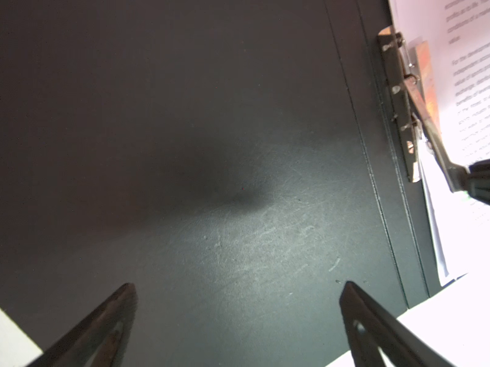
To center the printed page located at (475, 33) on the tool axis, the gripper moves 16.1 cm to the right and 10.8 cm up.
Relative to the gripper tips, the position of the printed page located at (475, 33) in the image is higher.
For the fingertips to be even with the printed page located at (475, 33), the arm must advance 9.9 cm.
